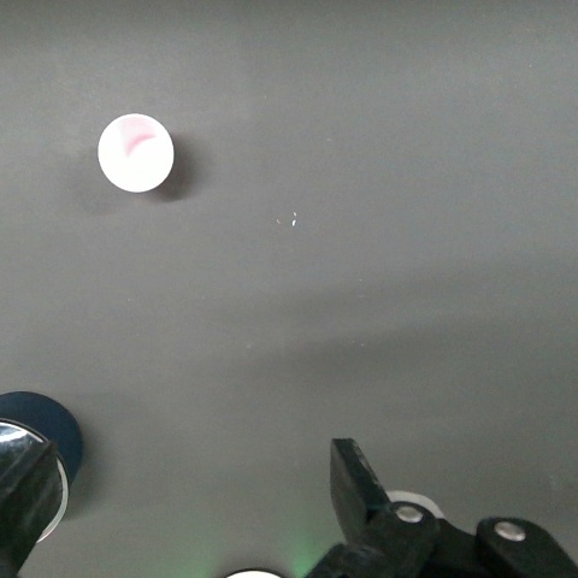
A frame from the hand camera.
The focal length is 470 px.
<question>What's the actual width across the cup?</question>
<answer>~78 millimeters</answer>
<question>How far apart, point to point, are the dark blue pot located at column 53, row 434 and the cup located at column 135, row 154?</question>
<answer>~357 millimeters</answer>
<question>What's the distance from my viewpoint to the cup?</question>
<answer>~514 millimeters</answer>
<question>In this picture, how far from the camera is the dark blue pot?</question>
<answer>~584 millimeters</answer>
